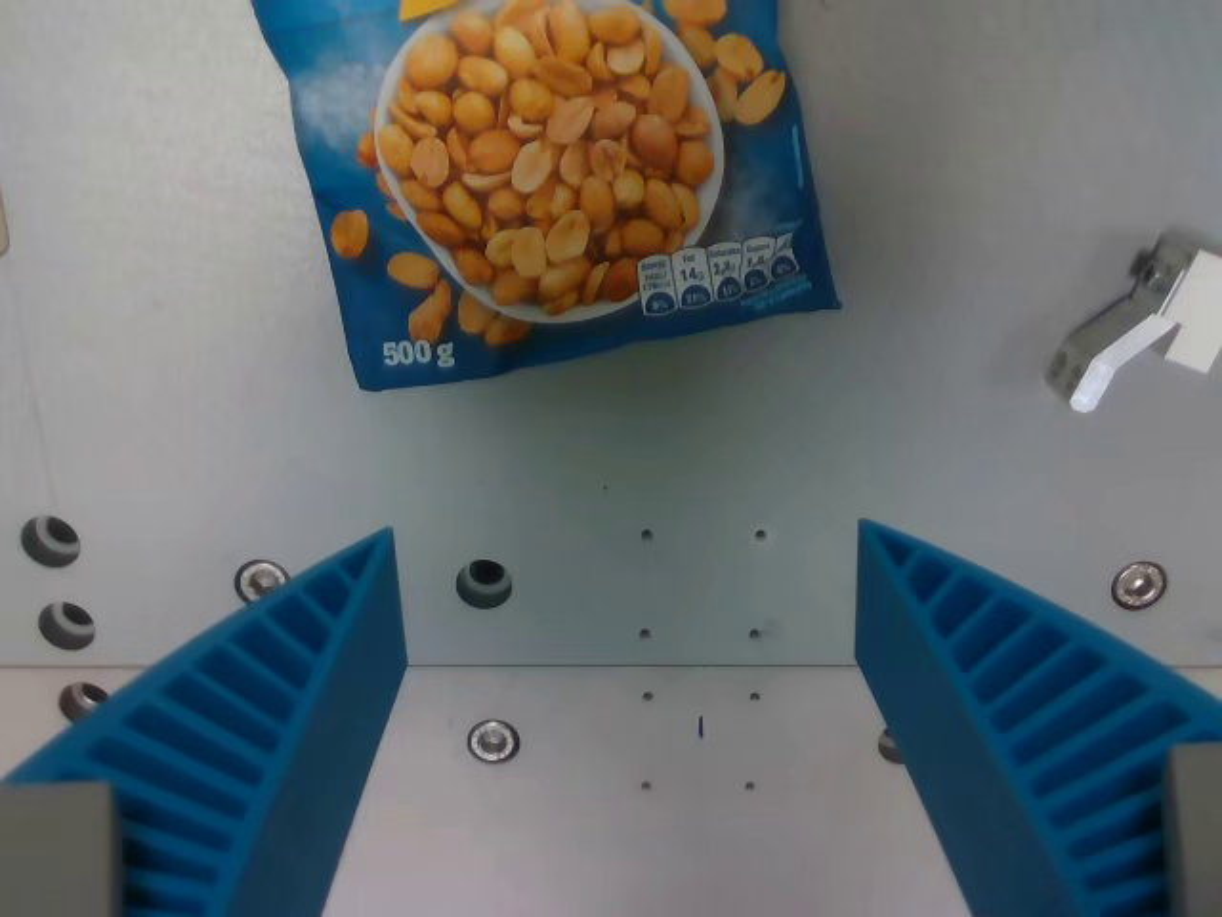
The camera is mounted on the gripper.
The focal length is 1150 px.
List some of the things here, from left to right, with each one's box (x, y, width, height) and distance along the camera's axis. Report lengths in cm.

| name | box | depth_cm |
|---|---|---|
| blue peanut bag | [254, 0, 584, 390] | 29.6 |
| silver metal latch | [1046, 233, 176, 180] | 31.7 |

